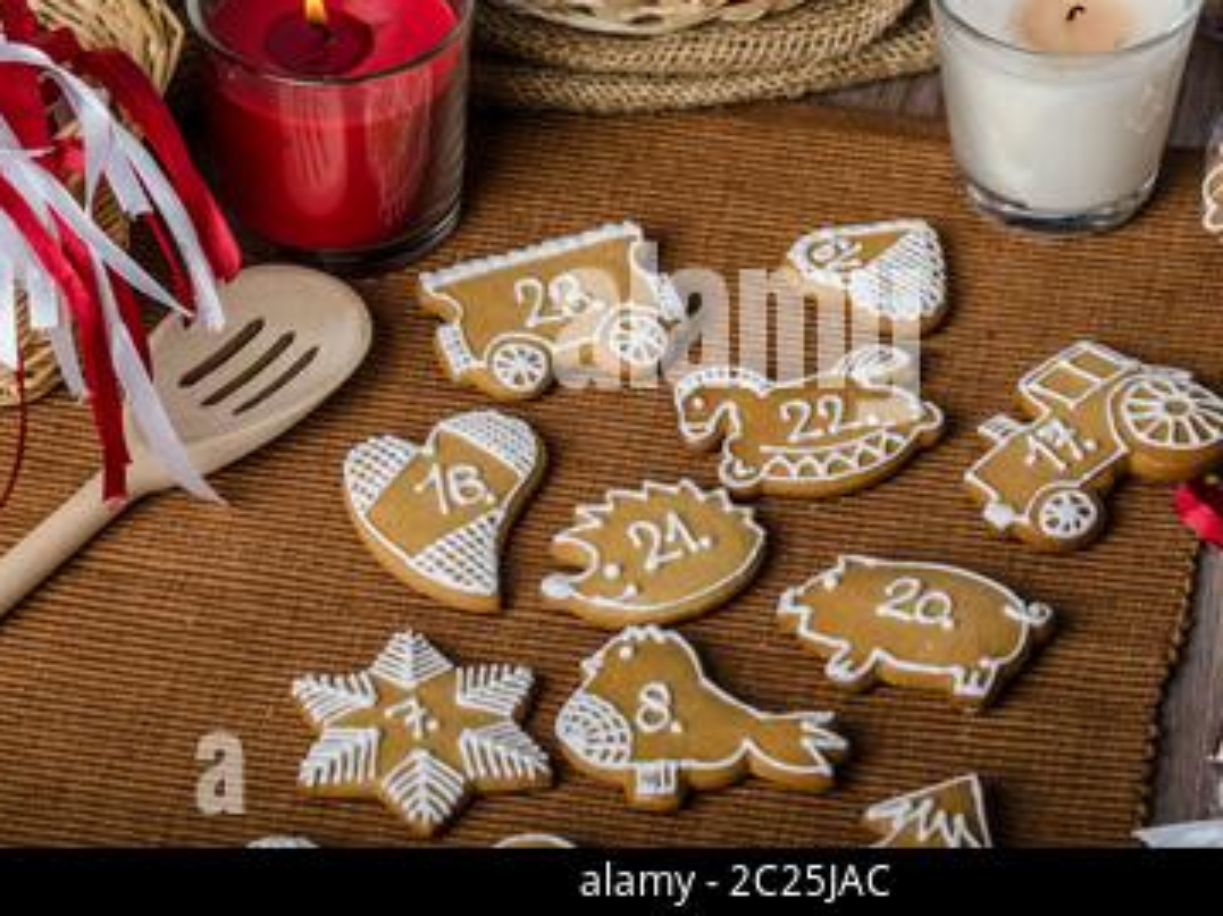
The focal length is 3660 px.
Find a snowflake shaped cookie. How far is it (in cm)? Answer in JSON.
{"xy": [420, 733], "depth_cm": 87.2}
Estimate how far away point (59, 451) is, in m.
0.941
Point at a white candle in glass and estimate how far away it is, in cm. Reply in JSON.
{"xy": [1064, 69], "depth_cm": 95.6}
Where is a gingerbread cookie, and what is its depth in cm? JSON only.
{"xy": [683, 727], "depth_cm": 87.2}
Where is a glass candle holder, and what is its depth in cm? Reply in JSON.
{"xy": [338, 83], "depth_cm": 93.7}
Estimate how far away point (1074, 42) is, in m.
0.980
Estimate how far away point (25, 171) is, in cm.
88.7
